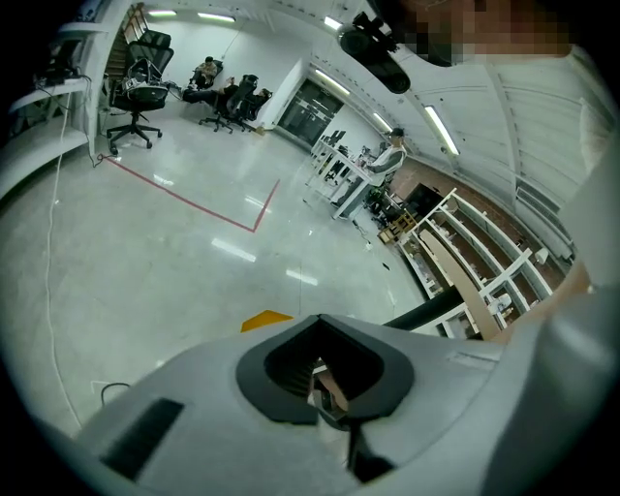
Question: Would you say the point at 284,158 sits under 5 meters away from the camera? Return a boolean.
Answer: True

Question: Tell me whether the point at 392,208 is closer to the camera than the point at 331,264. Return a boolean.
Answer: False

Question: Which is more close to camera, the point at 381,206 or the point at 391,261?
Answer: The point at 391,261.

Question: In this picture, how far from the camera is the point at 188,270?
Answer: 0.57 meters.

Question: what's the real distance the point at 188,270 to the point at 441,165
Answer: 5.90 meters.

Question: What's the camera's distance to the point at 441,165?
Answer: 3.36 meters.

